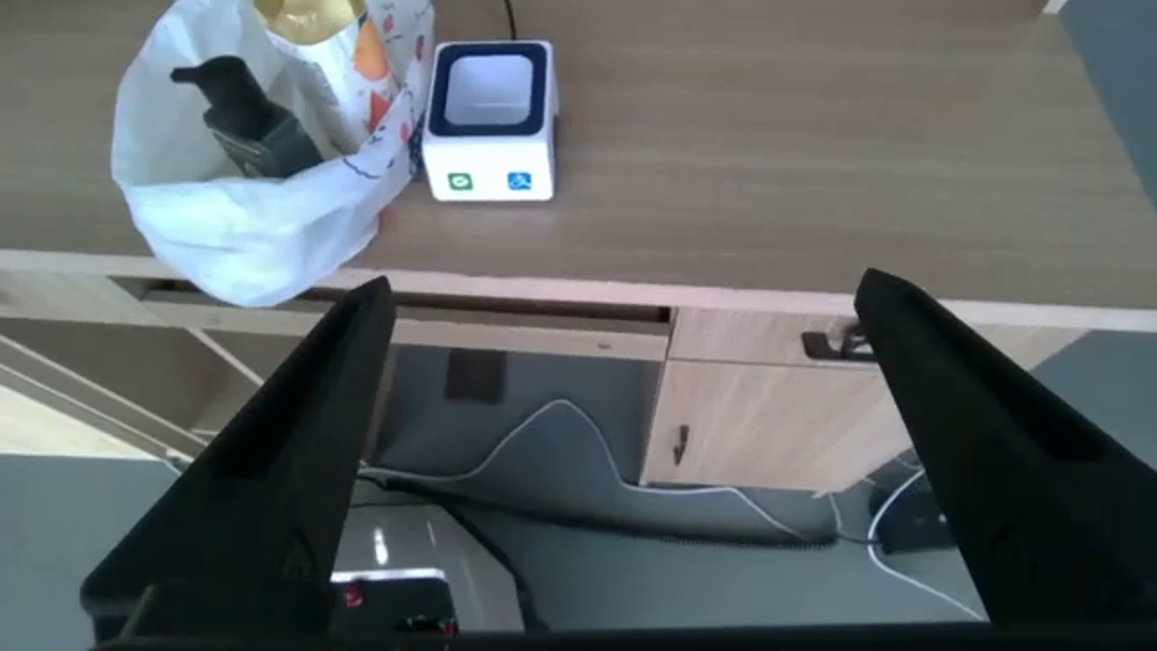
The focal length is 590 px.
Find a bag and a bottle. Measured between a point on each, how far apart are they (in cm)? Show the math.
Bag: pixel (255, 235), depth ~ 37.3 cm
Bottle: pixel (259, 132), depth ~ 36.8 cm
Difference across the image ~ 6.4 cm
Depth difference = 37.3 - 36.8 = 0.5 cm
Total distance = sqrt(difference across the image**2 + depth difference**2) = sqrt(6.4**2 + 0.5**2) = 6.4 cm
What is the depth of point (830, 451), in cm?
77.5
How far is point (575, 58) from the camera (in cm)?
53.0
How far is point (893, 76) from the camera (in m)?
0.503
